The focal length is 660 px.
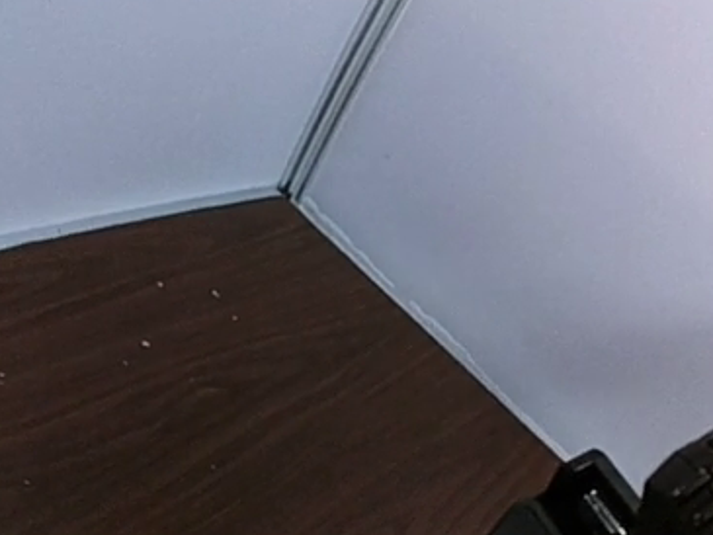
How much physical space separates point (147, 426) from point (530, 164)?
0.493 metres

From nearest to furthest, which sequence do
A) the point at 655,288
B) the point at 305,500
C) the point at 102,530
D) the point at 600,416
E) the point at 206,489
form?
the point at 102,530
the point at 206,489
the point at 305,500
the point at 655,288
the point at 600,416

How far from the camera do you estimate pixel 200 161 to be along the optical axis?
762 millimetres

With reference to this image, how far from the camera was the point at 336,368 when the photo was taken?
2.149 feet

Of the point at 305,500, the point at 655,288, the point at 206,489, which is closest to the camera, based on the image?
the point at 206,489

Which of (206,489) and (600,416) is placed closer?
(206,489)

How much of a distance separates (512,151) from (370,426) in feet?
1.161

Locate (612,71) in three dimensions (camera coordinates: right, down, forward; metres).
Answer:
(0.269, -0.215, 0.648)

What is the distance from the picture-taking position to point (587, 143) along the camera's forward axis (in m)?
0.680

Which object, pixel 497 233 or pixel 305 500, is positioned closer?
pixel 305 500

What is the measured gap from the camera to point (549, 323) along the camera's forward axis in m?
0.739

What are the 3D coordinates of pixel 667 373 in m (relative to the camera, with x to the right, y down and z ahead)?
(0.341, 0.113, 0.660)

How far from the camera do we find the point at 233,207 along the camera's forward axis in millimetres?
803

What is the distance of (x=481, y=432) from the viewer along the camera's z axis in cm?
67.3

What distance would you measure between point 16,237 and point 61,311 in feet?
0.358

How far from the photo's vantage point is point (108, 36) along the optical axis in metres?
0.551

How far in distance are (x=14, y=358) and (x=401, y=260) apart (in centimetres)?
50.6

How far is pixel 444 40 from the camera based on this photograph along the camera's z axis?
30.10 inches

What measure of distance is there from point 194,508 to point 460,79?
1.839ft

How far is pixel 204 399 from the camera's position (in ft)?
1.796

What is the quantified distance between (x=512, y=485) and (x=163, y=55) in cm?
55.7

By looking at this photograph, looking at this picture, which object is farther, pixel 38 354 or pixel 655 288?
pixel 655 288

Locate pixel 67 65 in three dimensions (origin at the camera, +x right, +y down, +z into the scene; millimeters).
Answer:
(-260, -185, 538)
